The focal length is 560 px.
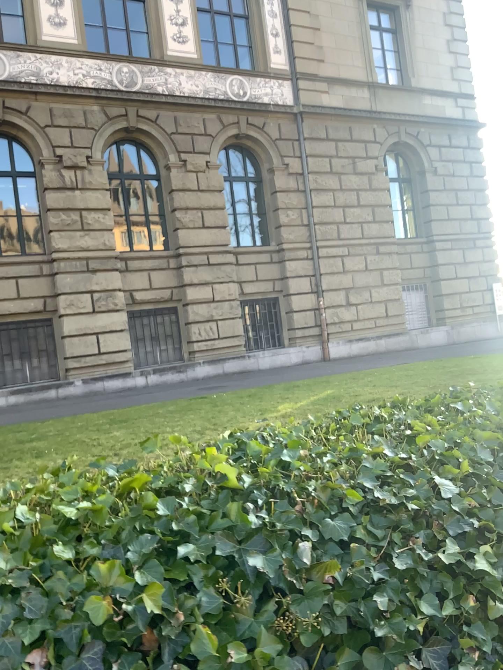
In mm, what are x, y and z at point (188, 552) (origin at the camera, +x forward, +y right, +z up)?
(1083, -119, -434)

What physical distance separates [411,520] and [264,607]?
0.38m

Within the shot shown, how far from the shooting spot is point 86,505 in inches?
47.5

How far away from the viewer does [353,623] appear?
102cm

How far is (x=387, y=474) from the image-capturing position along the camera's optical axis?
130 cm

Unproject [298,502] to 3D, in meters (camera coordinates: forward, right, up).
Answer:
(1.22, 0.10, -0.38)

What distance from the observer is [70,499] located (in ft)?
4.07

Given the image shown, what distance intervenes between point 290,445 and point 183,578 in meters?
0.59

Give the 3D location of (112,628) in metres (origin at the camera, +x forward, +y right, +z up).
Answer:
(0.94, -0.23, -0.50)

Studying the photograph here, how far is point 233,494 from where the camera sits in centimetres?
125

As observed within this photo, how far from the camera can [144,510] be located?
1.22 meters

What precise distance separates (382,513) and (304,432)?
1.64ft

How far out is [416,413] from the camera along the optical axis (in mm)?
1798

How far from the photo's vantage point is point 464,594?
3.48 ft

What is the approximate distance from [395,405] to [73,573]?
1273 millimetres

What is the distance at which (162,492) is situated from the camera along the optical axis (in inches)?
53.3
